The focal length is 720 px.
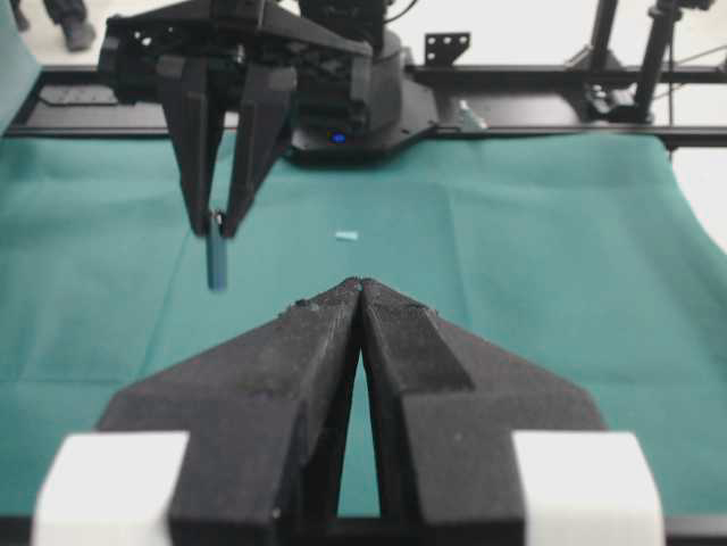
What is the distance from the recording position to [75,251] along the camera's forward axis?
58.2cm

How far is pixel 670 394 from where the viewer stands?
47.6cm

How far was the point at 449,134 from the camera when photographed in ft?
2.45

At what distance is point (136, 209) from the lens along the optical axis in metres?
0.63

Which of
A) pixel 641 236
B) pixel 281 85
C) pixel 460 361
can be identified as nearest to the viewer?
pixel 460 361

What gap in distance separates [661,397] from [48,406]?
396 millimetres

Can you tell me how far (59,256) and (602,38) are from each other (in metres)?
0.67

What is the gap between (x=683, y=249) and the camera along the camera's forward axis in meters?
0.59

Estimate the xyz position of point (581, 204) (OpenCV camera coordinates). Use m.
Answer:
(0.205, -0.057, 0.644)

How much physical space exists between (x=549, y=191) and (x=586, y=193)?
0.03m

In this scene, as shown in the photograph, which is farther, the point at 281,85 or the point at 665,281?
the point at 665,281

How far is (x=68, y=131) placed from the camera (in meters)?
0.73

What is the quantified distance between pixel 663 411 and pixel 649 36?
1.569 ft

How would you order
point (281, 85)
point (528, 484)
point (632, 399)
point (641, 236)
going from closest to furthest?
point (528, 484)
point (281, 85)
point (632, 399)
point (641, 236)

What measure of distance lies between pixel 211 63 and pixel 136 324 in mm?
243

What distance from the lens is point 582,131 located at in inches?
29.77

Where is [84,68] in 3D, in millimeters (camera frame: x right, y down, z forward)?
(-313, -235, 849)

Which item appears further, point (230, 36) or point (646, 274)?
point (646, 274)

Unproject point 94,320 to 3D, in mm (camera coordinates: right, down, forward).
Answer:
(-184, 37, 519)

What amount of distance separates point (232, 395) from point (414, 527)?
19 millimetres

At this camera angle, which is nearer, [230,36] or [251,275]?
[230,36]

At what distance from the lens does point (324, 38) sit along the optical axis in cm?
35.5

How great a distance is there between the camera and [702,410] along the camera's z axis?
465mm
